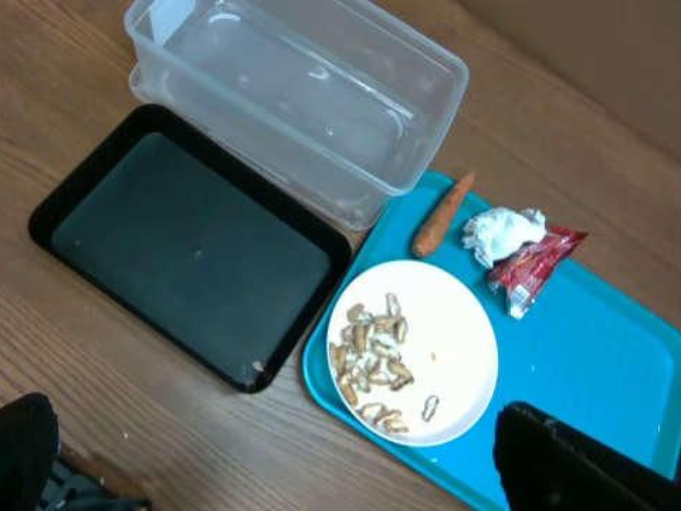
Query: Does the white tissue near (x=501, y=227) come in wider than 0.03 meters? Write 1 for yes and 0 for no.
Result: 1
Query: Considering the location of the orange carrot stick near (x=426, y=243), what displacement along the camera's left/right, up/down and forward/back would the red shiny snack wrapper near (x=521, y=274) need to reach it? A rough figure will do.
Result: left: 0.11 meters, up: 0.03 meters and back: 0.01 meters
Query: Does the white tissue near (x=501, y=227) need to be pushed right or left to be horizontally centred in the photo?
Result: left
